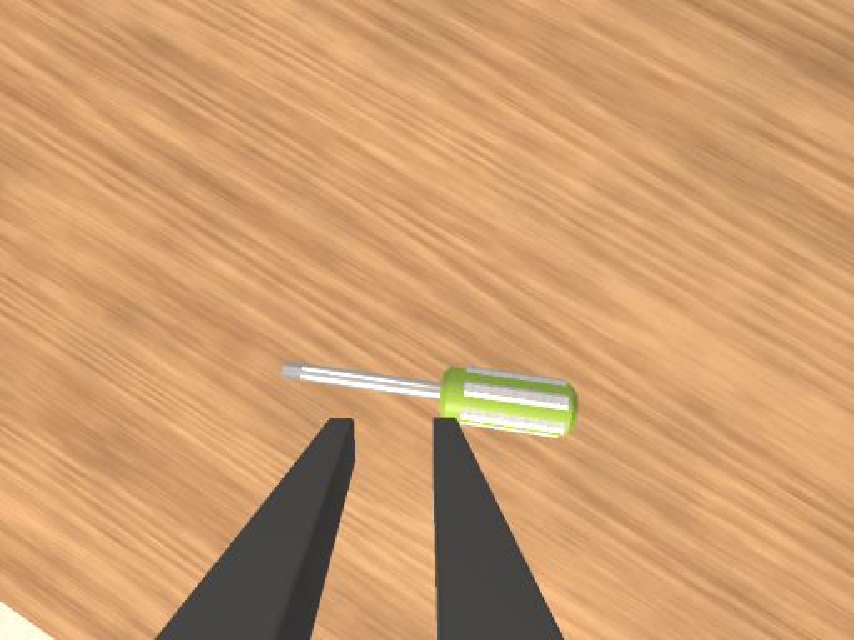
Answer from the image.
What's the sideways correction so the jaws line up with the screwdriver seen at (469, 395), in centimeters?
Right 2.6 centimeters

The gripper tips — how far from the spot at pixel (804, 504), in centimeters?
About 22.0 centimeters

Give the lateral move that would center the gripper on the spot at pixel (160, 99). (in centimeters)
Left 12.9 centimeters

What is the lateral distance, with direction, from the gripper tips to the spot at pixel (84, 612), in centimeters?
Left 16.7 centimeters

